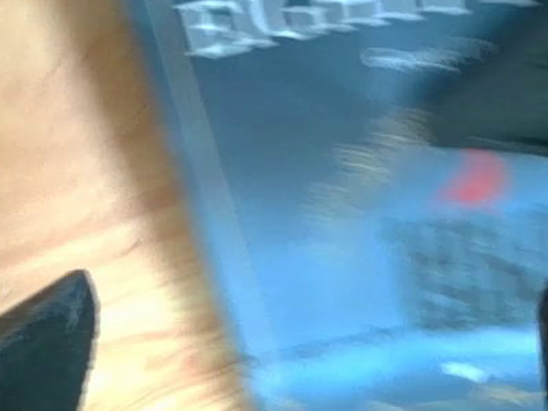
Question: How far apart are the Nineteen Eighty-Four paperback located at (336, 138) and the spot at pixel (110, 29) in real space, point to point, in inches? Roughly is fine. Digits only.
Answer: 3

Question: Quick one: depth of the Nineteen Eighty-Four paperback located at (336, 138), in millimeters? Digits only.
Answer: 235

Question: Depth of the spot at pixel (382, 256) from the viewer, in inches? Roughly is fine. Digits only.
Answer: 10

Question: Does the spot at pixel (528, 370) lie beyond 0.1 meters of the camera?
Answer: yes

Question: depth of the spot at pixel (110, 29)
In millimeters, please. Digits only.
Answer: 246

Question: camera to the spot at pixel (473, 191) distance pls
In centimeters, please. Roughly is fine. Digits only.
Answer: 24

